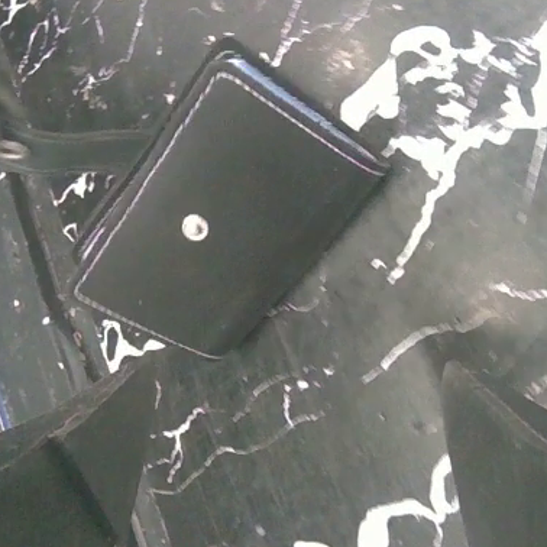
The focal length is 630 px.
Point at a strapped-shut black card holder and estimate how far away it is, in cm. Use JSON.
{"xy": [255, 178], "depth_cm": 21.3}
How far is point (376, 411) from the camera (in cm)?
23.3
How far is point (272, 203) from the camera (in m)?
0.220
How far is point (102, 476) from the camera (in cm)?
11.0
